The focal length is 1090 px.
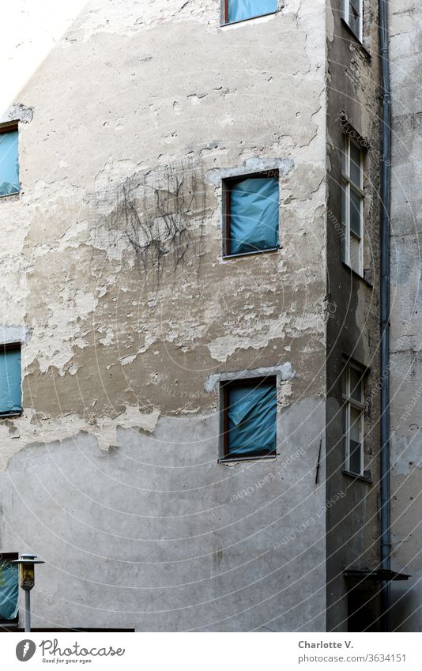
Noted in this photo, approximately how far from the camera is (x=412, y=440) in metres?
17.0

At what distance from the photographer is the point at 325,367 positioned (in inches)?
598

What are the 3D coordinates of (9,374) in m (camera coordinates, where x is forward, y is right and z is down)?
(18.02, -3.32, 0.64)

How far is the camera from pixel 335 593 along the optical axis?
14.8 meters

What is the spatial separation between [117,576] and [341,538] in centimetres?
340

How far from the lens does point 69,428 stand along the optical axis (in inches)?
673

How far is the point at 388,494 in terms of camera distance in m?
16.9

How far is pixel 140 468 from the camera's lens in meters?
16.3

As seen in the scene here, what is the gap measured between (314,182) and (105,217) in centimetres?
363

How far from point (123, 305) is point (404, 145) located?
546cm

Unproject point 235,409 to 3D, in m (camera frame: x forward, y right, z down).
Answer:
(15.86, 0.36, 1.08)

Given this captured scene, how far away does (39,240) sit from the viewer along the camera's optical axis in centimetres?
1809

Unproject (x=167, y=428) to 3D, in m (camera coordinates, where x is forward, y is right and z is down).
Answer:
(16.19, -0.65, 1.38)

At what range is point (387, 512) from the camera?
16844mm

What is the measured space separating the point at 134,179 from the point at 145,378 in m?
3.22

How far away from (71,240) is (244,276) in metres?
3.30

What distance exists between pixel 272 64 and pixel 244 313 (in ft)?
12.6

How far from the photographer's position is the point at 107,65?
18062 millimetres
